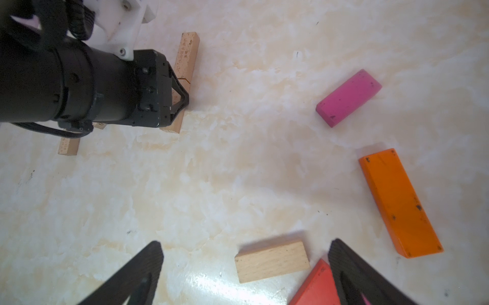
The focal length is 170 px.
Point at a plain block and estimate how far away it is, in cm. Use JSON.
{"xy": [272, 261], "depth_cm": 18.0}
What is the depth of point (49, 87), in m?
0.094
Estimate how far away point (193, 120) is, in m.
0.253
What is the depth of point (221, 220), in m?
0.214
